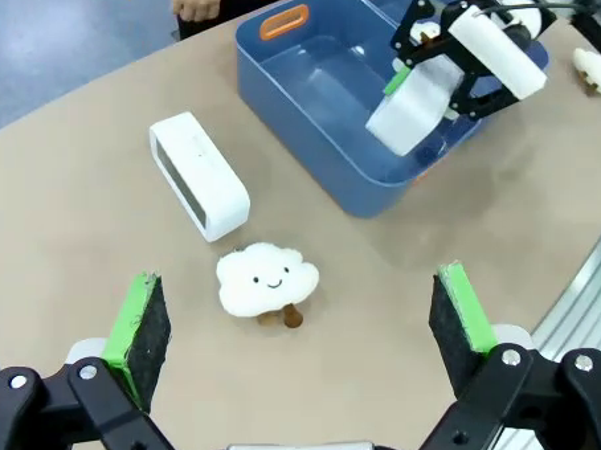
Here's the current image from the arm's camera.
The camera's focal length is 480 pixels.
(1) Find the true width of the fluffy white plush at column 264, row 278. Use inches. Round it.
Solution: 4 inches
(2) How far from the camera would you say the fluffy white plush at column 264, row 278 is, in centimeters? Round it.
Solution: 45 centimeters
